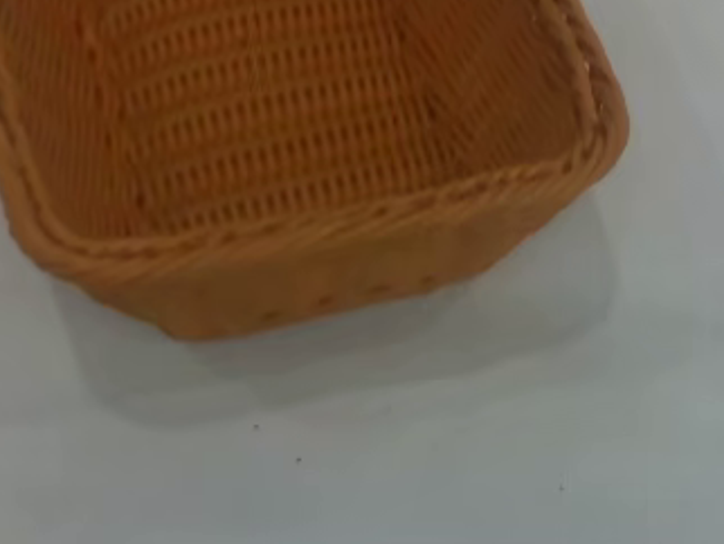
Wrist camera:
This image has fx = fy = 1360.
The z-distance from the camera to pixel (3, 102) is 17.3 in.
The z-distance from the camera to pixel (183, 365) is 19.3 in.
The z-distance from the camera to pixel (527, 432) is 18.6 in.
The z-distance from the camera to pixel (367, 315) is 19.7 in.
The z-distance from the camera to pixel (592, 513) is 17.9 in.
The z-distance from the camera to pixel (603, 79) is 17.3 in.
